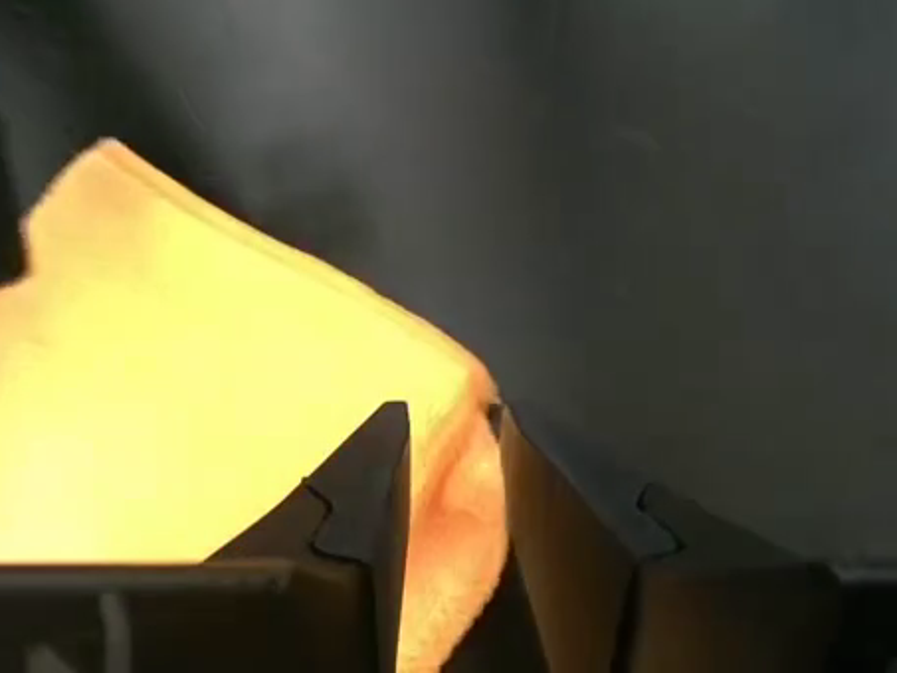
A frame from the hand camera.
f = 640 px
Query: Relative to the gripper, is the cloth at pixel x=149, y=383 on the left?
Result: yes
Query: How far forward until the jaws are level with the cloth at pixel x=149, y=383, in mm? Digits only.
Result: 52
